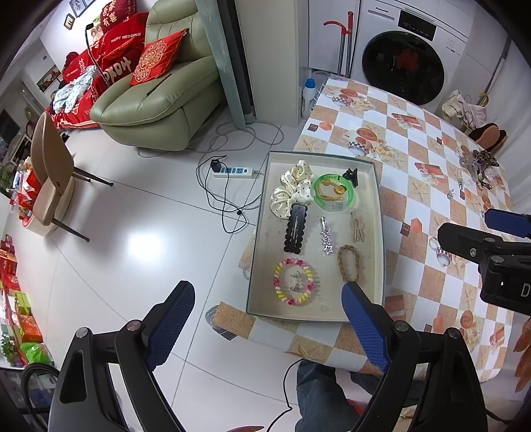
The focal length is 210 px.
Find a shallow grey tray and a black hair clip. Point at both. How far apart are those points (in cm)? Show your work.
Shallow grey tray: pixel (377, 213), depth ≈ 32.8 cm
Black hair clip: pixel (295, 233), depth ≈ 33.2 cm
Offset across the image ≈ 15.3 cm
Depth offset = 33.2 - 32.8 = 0.4 cm
Total distance = √(offset across the image² + depth offset²) = √(15.3² + 0.4²) = 15.3 cm
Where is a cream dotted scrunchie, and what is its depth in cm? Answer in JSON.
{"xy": [294, 191], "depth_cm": 34.6}
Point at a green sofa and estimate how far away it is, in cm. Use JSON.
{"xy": [159, 100], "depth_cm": 66.0}
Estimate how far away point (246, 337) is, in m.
0.294
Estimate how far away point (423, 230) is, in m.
0.325
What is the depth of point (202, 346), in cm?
78.5
